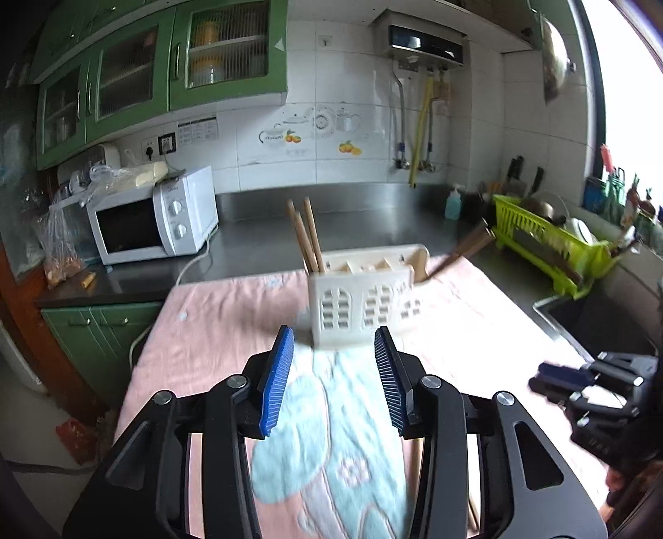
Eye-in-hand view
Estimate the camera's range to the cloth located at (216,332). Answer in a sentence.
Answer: Measured from the camera, the cloth located at (216,332) is 42.7 cm away.
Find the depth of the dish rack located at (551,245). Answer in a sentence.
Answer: The picture puts the dish rack located at (551,245) at a depth of 54.4 cm.
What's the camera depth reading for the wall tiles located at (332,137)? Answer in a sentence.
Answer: The picture puts the wall tiles located at (332,137) at a depth of 98.1 cm.
